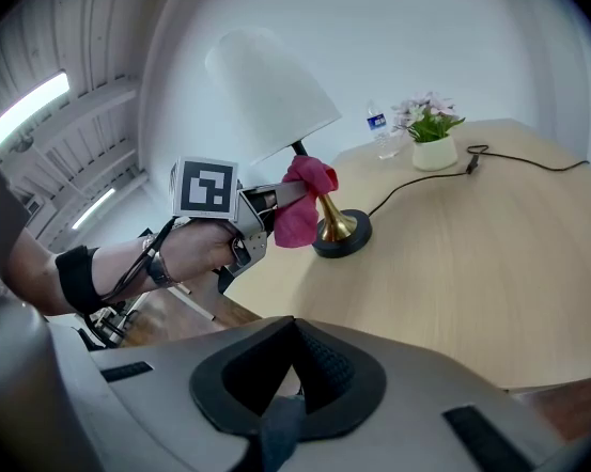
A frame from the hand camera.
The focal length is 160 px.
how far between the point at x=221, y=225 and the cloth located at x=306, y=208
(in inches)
About 5.1 inches.
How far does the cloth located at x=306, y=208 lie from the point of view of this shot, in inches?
About 9.9 inches.
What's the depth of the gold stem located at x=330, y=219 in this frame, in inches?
About 12.2 inches.
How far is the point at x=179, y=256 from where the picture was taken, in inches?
About 6.1 inches.
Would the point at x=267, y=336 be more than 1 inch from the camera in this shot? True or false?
True.
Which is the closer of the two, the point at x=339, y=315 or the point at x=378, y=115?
The point at x=339, y=315.
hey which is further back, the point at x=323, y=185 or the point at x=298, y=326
The point at x=323, y=185.
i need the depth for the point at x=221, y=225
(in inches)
About 7.1 inches.
